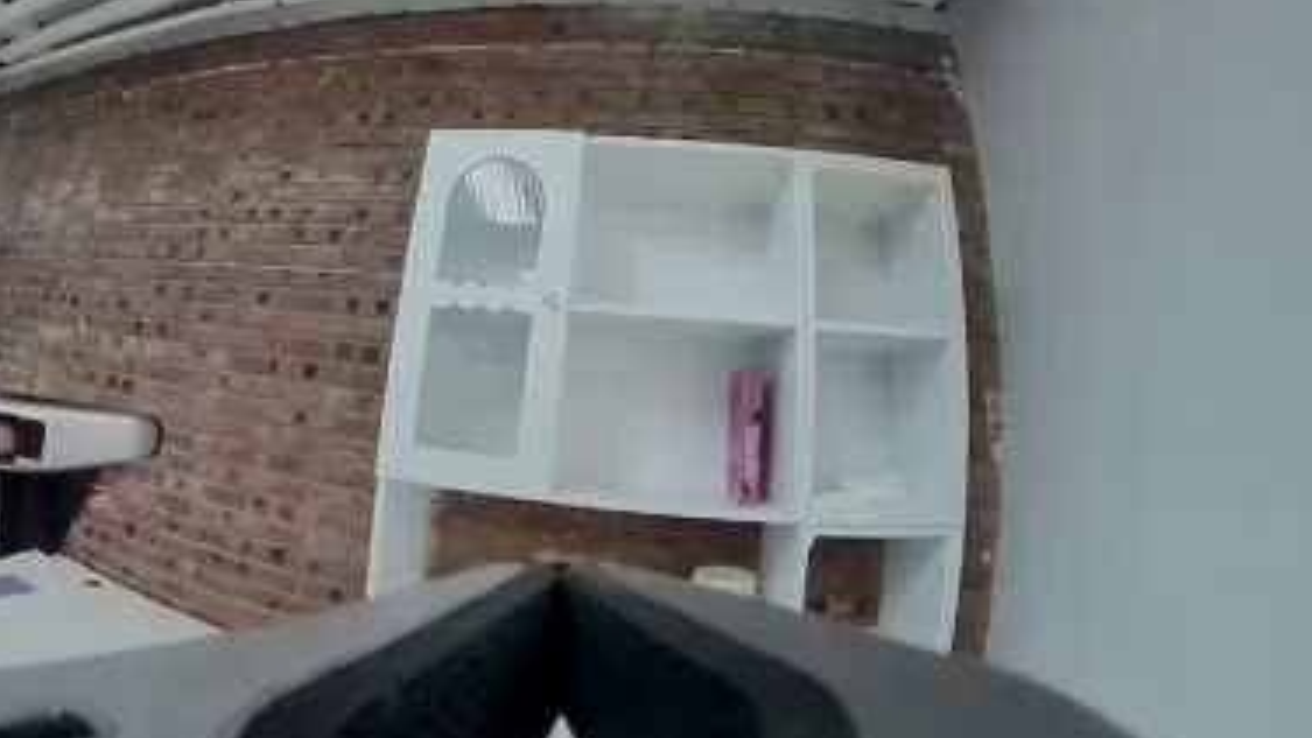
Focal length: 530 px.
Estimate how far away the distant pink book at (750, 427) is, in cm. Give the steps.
Physical span ≈ 23.4 cm
Edges: (750, 372), (750, 505)
Span in the image = 505 - 372 = 133 px
Distance from the camera = focal length * physical span / span in the image = 530 * 23.4 / 133 = 93.2 cm
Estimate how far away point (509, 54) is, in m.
1.354
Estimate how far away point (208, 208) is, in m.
1.343
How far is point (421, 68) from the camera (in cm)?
137.0
